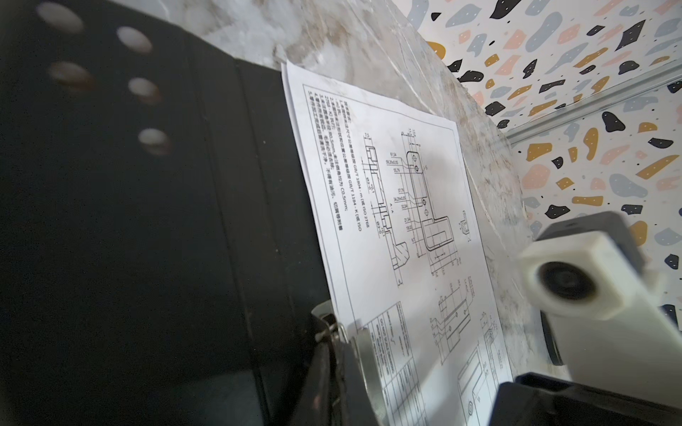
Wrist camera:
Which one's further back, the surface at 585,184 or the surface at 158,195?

The surface at 585,184.

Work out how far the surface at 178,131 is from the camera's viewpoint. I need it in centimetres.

7.6 cm.

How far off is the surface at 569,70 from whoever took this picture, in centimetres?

42.5 cm.

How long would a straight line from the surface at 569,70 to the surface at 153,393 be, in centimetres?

65.9 cm.

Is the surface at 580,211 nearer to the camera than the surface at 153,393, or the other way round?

The surface at 153,393.

